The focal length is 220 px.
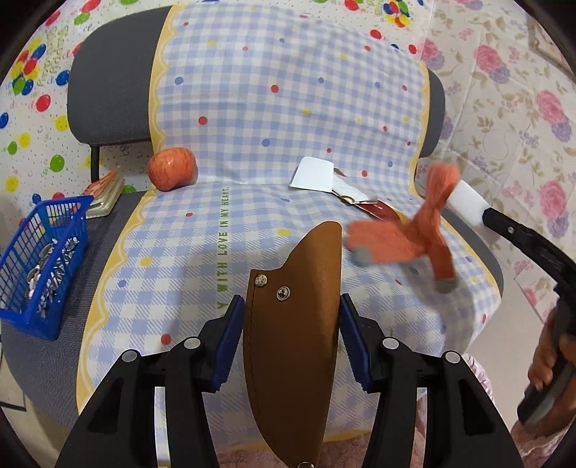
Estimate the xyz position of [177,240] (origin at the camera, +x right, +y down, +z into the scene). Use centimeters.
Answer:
(-12.8, -0.5, 23.0)

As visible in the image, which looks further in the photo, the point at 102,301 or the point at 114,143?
the point at 114,143

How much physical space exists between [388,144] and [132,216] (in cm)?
51.0

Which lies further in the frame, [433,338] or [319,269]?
[433,338]

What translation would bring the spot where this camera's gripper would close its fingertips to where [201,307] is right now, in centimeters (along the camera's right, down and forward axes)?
(-7.5, 1.8, 4.3)

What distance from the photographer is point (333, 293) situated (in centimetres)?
11.0

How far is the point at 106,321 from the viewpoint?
5.46 inches

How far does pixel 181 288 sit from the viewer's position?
0.602 ft

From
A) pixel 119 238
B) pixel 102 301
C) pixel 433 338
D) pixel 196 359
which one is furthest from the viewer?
pixel 119 238

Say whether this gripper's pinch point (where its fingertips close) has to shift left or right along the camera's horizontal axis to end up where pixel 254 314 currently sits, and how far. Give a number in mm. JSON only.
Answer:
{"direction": "left", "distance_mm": 18}

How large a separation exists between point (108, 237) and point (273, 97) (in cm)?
32.6

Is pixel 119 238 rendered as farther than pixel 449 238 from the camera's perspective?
No

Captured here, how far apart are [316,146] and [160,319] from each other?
1.257 feet

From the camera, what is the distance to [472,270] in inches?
11.24

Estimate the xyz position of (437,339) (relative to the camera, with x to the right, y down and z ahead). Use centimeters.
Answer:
(16.8, 10.8, 19.6)

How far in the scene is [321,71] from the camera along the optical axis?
306 mm

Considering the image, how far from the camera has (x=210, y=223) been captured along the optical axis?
0.259 metres

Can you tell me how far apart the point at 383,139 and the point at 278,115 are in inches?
9.52

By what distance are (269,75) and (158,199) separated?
0.265 meters

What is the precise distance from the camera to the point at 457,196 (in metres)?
0.164

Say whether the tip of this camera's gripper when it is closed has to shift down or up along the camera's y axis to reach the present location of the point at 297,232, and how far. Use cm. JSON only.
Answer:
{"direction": "up", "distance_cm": 5.0}

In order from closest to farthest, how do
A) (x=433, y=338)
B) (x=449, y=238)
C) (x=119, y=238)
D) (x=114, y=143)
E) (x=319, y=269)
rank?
(x=319, y=269), (x=433, y=338), (x=119, y=238), (x=114, y=143), (x=449, y=238)

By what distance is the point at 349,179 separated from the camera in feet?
1.443

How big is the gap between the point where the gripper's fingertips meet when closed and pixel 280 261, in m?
0.091

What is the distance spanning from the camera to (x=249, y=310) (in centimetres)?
11.1

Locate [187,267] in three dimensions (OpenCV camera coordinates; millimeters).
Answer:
(-102, 22, 203)
